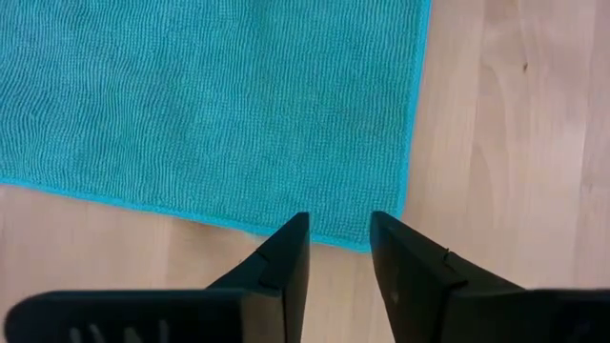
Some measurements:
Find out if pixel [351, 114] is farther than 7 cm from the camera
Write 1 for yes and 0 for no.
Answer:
1
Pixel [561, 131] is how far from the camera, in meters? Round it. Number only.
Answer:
0.15
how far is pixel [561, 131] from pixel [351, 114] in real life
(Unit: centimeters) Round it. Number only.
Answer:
10
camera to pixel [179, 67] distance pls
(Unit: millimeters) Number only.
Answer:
162
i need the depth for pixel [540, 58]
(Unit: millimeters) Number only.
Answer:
149
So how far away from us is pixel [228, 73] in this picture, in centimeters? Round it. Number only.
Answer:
16
